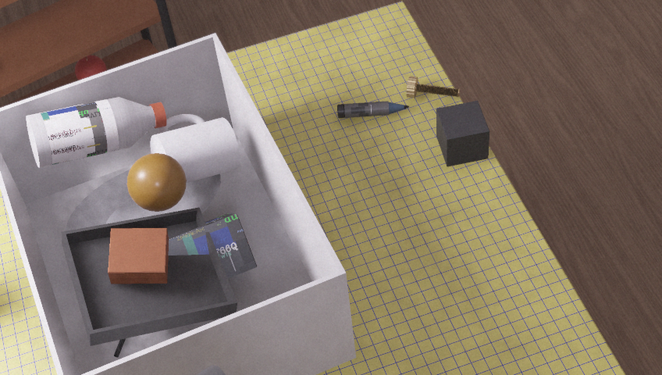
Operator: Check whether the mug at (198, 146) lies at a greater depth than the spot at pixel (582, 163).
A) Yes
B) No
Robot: B
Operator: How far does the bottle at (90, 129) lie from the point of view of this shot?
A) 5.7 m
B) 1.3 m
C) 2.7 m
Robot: B
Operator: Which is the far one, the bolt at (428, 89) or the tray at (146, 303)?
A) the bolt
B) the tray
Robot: A
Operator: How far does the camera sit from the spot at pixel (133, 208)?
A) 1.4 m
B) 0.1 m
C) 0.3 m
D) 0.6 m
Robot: A
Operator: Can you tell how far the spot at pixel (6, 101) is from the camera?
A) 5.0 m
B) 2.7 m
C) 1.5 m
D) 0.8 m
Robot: B
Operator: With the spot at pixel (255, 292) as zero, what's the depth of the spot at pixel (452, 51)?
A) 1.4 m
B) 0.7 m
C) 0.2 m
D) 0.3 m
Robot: A
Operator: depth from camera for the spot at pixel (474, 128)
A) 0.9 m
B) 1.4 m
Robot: B
